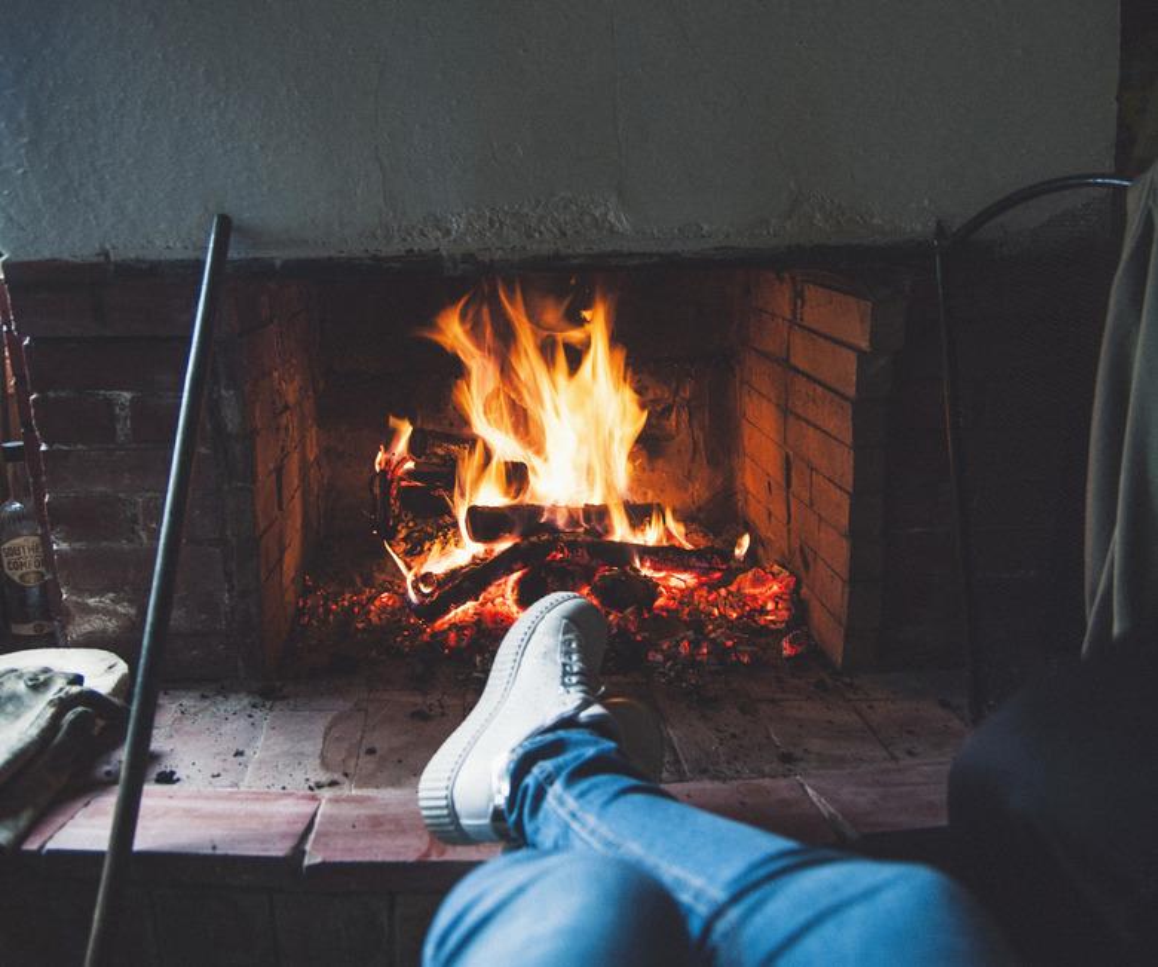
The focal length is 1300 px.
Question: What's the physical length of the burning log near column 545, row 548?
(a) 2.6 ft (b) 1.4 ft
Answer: (b)

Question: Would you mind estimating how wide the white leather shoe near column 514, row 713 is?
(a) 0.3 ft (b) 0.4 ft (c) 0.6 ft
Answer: (b)

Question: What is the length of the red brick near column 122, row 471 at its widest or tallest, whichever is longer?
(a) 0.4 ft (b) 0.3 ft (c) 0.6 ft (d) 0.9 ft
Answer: (c)

